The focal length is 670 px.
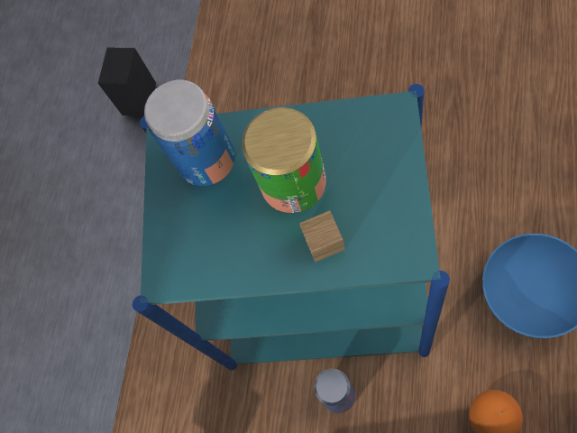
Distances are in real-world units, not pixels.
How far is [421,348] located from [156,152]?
0.52m

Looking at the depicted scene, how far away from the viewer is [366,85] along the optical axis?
130.1 cm

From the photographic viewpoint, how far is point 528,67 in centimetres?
126.3

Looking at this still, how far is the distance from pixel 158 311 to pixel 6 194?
62.99 inches

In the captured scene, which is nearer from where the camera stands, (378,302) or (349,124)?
(349,124)

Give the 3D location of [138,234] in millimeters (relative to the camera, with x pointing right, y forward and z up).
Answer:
(-455, 2045, -53)

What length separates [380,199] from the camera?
737mm

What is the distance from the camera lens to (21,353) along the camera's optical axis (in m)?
1.97

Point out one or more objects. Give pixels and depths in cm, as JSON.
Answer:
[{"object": "cube", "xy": [322, 235], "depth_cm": 69.5}, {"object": "bowl", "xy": [533, 285], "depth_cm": 111.5}, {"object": "can", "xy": [334, 391], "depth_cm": 97.6}]

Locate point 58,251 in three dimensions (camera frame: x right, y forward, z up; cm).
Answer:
(-70.5, 206.4, -10.6)

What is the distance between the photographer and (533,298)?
1108 millimetres

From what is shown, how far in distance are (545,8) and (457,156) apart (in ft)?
1.18

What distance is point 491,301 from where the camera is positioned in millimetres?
1093

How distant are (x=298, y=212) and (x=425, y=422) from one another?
506mm

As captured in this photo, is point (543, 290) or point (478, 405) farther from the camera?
point (543, 290)

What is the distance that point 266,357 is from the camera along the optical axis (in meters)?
1.13

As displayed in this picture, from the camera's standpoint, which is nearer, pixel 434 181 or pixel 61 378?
pixel 434 181

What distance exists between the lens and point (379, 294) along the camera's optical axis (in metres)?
0.92
